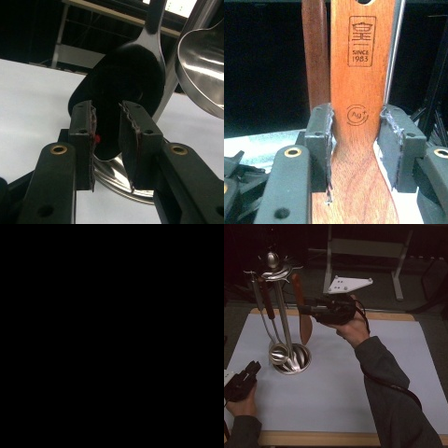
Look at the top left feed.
**Which has the larger distance to the camera, the point at (154, 92) or the point at (67, 163)?**
The point at (154, 92).

**Which has the larger distance to the camera, the point at (40, 42) or the point at (128, 88)?**
The point at (40, 42).

**Which has the larger distance to the camera, the point at (153, 78) or the point at (107, 34)?**
The point at (107, 34).

**Does the point at (115, 20) fall at a range of less than 300 centimetres from the camera? (yes/no)**
Yes.

**Length of the straight line joining the point at (67, 163) and the point at (128, 88), in centimetres? A rough figure will do. Write numbers in words.**
Ten centimetres.

**Find the distance between the point at (154, 92) and the point at (40, 42). In centimetres, please. A rough figure will do. Write numbers in words.**
One hundred fifty-five centimetres.

